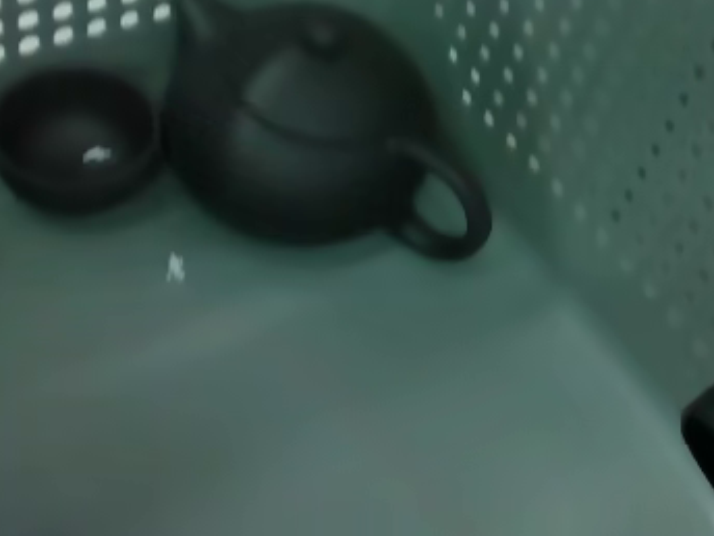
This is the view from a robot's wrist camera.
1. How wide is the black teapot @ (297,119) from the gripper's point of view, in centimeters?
8.1 cm
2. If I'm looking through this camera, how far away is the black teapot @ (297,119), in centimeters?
35.0 cm
